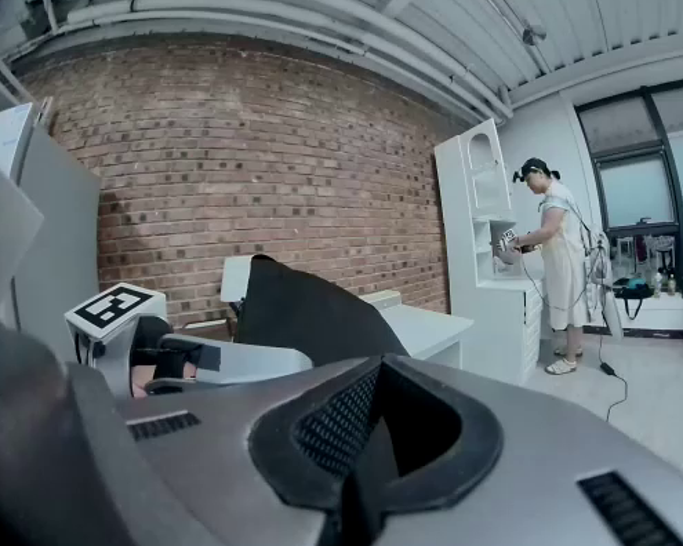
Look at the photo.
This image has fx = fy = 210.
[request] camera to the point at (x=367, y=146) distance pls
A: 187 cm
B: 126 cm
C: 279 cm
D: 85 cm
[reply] B: 126 cm
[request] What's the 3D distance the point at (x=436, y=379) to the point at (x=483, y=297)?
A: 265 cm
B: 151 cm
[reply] B: 151 cm
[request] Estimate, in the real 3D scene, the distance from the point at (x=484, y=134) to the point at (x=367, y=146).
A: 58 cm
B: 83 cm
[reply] B: 83 cm
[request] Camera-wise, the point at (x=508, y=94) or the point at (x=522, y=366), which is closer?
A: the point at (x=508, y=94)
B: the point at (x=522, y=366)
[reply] B: the point at (x=522, y=366)
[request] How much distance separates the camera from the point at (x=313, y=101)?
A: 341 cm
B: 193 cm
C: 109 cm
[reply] C: 109 cm
